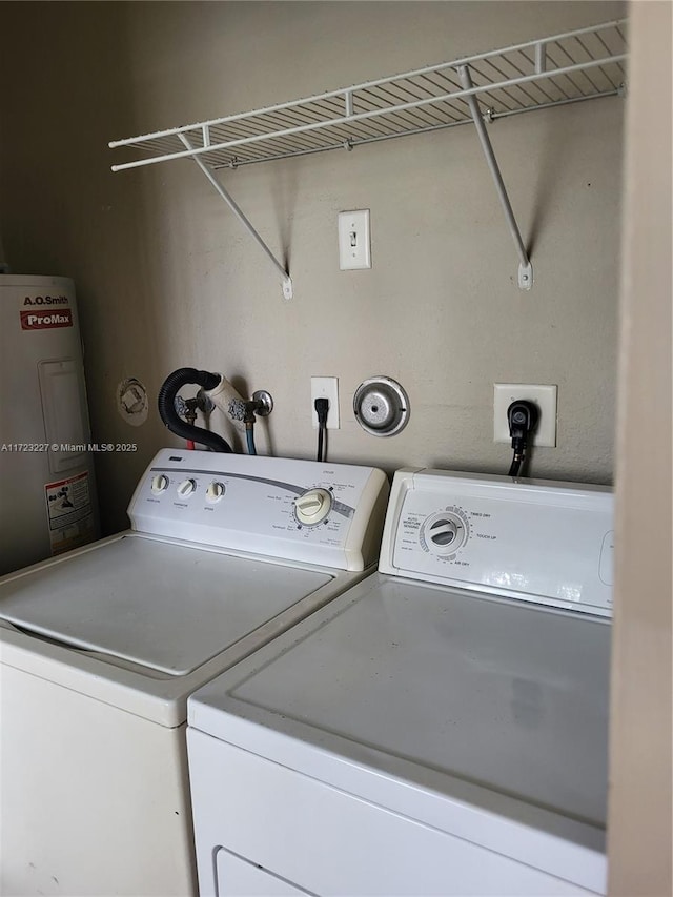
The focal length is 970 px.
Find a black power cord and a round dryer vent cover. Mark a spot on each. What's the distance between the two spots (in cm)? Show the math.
Black power cord: at (521, 431), depth ~ 174.7 cm
Round dryer vent cover: at (381, 406), depth ~ 190.9 cm
Difference across the image ~ 24.9 cm
Depth difference = 190.9 - 174.7 = 16.2 cm
Total distance = sqrt(difference across the image**2 + depth difference**2) = sqrt(24.9**2 + 16.2**2) = 29.7 cm
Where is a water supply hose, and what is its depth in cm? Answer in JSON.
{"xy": [174, 415], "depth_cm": 204.1}
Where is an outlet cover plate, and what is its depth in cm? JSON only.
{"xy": [532, 395], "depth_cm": 175.6}
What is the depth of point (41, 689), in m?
1.547
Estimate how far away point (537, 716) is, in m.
1.334
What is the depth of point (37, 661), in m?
1.541
